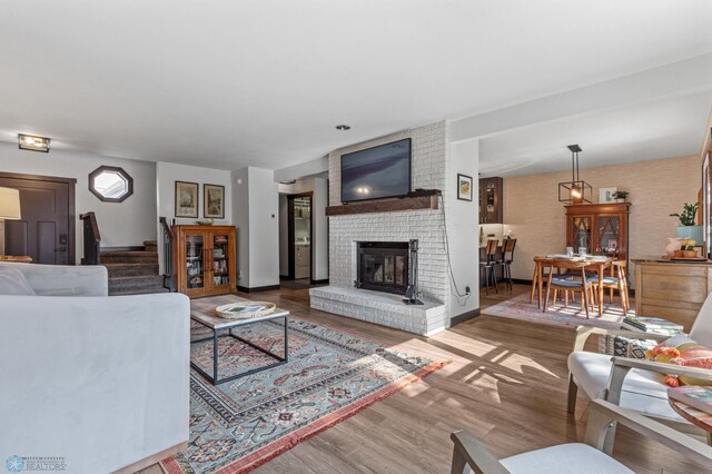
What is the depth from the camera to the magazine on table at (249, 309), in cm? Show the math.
Edges: (227, 310), (266, 307)
True size across the line of sight ≈ 32.3 cm
Apparent size = √((266 - 227)² + (310 - 307)²) = 39 px
Focal length ≈ 340 px
Depth = focal length · true size / apparent size = 340 · 32.3 / 39 = 281.6 cm
